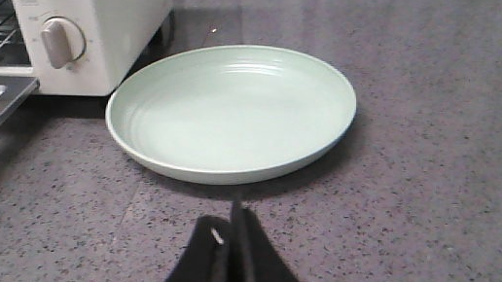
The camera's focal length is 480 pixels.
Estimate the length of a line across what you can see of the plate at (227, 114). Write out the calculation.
Real size ≈ 18.7 cm
Edge pixels: (106, 115), (353, 115)
Size in pixels = 353 - 106 = 247 px
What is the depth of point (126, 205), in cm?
32.2
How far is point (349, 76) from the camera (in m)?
0.46
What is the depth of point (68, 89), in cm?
40.0
